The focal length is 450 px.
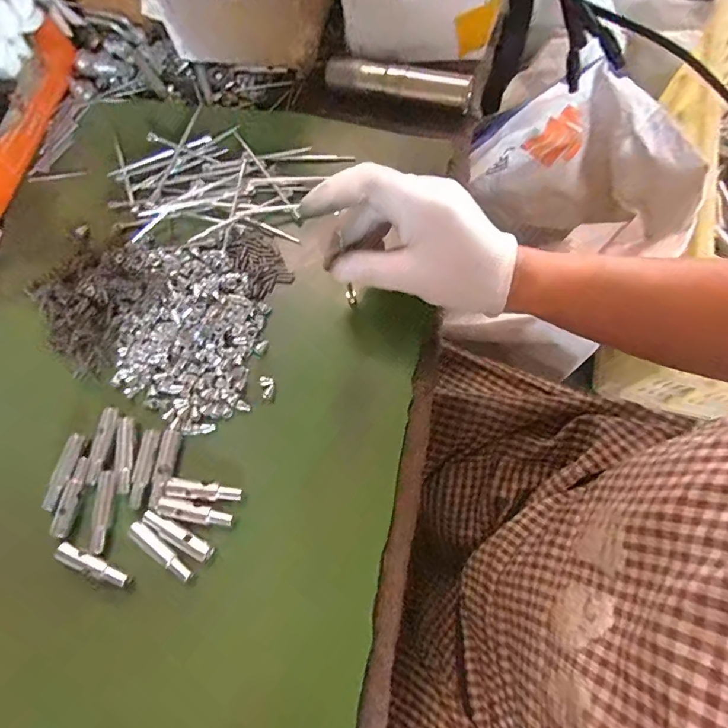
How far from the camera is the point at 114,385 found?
326mm

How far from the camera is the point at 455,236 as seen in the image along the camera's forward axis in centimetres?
26.2

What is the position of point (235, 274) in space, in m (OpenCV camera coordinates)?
(-0.097, -0.068, 0.342)

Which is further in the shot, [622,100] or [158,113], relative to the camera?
[622,100]

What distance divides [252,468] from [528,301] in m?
0.214

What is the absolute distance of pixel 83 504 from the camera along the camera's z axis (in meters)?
0.301

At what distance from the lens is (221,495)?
0.295 meters

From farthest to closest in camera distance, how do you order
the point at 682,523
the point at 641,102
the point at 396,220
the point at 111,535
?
the point at 641,102 → the point at 111,535 → the point at 396,220 → the point at 682,523

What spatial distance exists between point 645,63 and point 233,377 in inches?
34.23

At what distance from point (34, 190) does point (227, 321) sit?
8.73 inches

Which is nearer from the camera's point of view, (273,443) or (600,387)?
(273,443)

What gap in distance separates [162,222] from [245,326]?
0.123m

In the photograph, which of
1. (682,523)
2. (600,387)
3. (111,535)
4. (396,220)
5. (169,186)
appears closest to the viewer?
(682,523)

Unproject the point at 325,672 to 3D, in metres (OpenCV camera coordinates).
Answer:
(-0.026, 0.205, 0.299)

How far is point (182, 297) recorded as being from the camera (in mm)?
335

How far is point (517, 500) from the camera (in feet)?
1.335

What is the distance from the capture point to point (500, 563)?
36.8 cm

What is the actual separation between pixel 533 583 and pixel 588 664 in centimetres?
8.6

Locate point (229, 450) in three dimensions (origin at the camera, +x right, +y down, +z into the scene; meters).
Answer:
(-0.093, 0.060, 0.310)

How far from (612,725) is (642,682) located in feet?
0.091

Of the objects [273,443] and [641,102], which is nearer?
[273,443]

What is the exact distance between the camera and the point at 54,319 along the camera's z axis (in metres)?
0.333

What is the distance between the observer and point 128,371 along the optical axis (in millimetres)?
328
